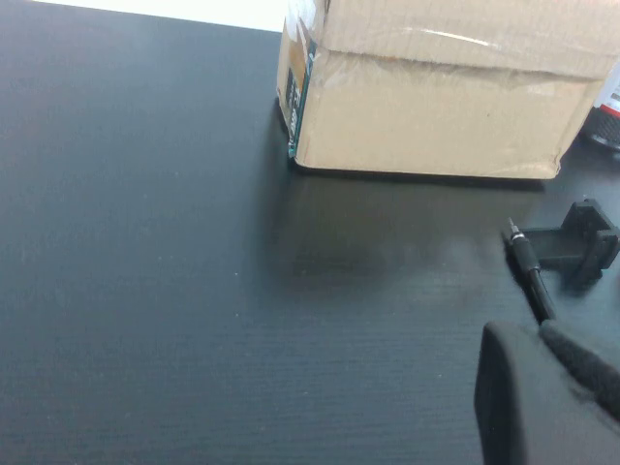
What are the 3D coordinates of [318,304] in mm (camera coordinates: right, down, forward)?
(6, 31, 310)

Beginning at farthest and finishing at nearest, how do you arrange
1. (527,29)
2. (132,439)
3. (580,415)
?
1. (527,29)
2. (132,439)
3. (580,415)

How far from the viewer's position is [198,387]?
25.9cm

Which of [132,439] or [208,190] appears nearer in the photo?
[132,439]

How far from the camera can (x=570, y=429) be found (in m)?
0.072

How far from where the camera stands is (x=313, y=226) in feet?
1.183

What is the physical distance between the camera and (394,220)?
0.380 metres

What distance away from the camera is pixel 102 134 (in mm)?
396

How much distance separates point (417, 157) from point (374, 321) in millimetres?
151

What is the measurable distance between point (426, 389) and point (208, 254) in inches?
5.35

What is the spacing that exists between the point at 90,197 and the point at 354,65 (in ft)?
0.571

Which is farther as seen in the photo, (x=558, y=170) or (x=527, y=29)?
(x=558, y=170)

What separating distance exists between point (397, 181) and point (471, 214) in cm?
5.5

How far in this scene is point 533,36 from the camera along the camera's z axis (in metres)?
0.353

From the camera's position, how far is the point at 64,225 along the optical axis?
32.2 centimetres

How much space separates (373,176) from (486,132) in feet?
0.269

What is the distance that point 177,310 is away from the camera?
29.0 cm

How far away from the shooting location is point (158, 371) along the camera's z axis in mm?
262

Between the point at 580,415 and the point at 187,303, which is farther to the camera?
the point at 187,303

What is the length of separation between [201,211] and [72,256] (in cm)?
7.9

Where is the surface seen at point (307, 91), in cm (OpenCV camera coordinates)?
(0.1, -9.6, 36.6)

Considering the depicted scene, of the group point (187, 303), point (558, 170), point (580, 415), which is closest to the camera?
point (580, 415)

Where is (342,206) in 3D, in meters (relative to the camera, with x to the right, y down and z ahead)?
(0.023, -0.025, 0.382)
